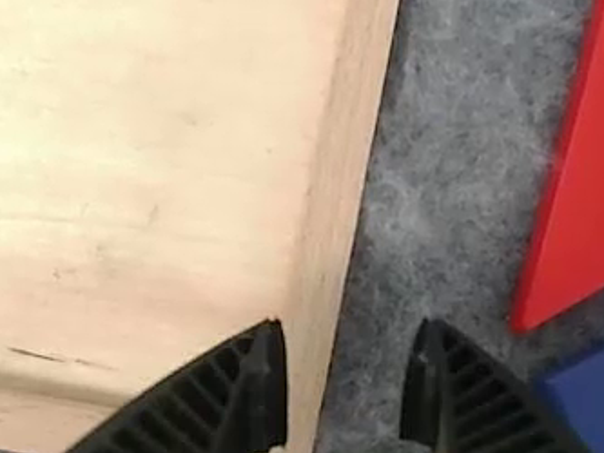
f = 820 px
Work out how far pixel (x=461, y=169) is from the camera's viewpoint. (in inches) Reply in plain English.
Pixel (x=461, y=169) sits about 6.8 inches away.
Tell me if pixel (x=243, y=285) is beyond 14 inches from the camera.
nope
Camera-to-pixel (x=111, y=147) range (inches)? Reply in plain English.
6.5 inches.
For this image, determine the depth of pixel (x=136, y=370). (in inches) Reply in plain English.
Roughly 6.3 inches.
What depth does the camera see pixel (x=180, y=131) at (inches)? Reply in plain English.
That's 6.6 inches.
Please compute the straight-line distance between pixel (x=243, y=285) and pixel (x=180, y=131). (in inches) Reply in plain English.
Around 1.3 inches, point to point.
How far into the scene is pixel (x=69, y=198), counting from the camera (inches)? Reply in plain English.
Close to 6.4 inches.
